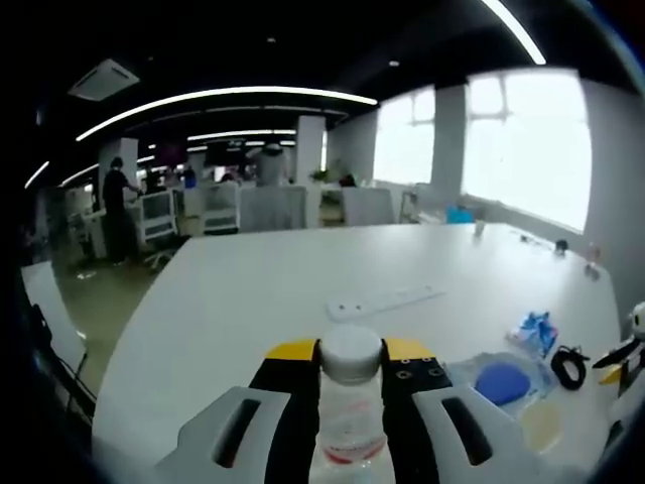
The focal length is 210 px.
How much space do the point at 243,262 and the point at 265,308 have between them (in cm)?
24.6

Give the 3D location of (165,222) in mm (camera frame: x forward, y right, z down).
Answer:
(1816, -2042, -299)

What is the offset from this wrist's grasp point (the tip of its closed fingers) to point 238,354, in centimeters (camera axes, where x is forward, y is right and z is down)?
(14.8, -16.0, 11.3)

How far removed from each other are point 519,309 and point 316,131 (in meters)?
5.878

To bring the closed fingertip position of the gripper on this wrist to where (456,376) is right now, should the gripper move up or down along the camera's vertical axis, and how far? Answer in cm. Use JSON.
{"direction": "down", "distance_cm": 12.9}

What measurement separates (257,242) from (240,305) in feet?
1.287

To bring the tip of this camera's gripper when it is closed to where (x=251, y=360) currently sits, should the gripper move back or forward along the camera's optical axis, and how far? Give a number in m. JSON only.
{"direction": "forward", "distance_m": 0.143}

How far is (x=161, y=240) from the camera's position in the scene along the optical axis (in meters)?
1.833

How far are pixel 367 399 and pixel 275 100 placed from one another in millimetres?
5222

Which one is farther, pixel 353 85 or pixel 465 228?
pixel 353 85

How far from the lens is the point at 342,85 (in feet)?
10.984

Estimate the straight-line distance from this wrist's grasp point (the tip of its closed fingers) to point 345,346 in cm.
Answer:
2.5

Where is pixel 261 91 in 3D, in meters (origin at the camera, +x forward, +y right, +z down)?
(3.009, -1.545, -2.952)

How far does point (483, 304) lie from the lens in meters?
0.427

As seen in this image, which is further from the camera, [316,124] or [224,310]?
[316,124]

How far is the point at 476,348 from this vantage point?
29.5 centimetres

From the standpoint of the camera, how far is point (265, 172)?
2298 mm

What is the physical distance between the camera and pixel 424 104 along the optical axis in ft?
9.103

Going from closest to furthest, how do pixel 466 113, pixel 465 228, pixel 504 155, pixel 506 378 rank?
pixel 506 378, pixel 465 228, pixel 504 155, pixel 466 113

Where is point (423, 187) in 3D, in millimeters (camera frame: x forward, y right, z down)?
(1828, 740, -566)

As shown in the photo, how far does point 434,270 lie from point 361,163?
4.569m

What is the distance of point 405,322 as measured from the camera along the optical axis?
37.9 cm

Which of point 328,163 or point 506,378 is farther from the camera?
point 328,163

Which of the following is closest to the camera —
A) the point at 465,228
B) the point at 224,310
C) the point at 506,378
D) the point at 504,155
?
the point at 506,378

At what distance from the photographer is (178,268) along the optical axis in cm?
49.9

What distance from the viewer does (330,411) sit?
203 millimetres

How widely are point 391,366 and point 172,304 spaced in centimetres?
48.5
